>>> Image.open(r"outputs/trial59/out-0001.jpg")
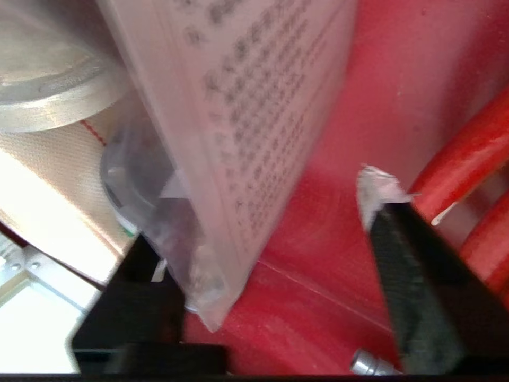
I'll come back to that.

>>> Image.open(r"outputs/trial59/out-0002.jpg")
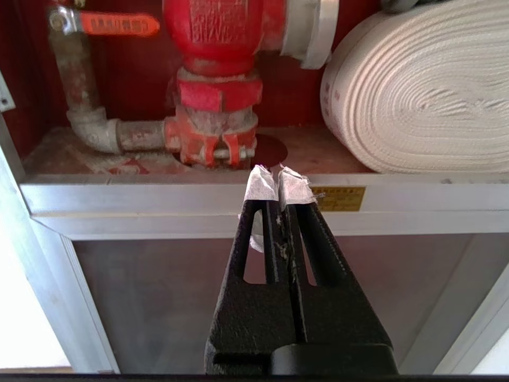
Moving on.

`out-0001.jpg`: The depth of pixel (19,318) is 0.38 m.
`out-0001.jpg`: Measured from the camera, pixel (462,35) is 0.15 m away.
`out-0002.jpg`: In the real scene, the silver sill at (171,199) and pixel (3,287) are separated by 0.64 m, point to point.
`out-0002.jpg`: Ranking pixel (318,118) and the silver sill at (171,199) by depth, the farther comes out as pixel (318,118).
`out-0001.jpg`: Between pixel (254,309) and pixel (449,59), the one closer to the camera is pixel (449,59).
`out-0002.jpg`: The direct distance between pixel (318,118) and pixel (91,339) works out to 0.46 m.
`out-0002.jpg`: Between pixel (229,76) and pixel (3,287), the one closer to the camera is pixel (229,76).
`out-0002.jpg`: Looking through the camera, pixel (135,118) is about 0.45 m away.
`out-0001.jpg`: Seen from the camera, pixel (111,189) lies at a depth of 0.24 m.
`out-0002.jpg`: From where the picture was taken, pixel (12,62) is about 0.36 m away.
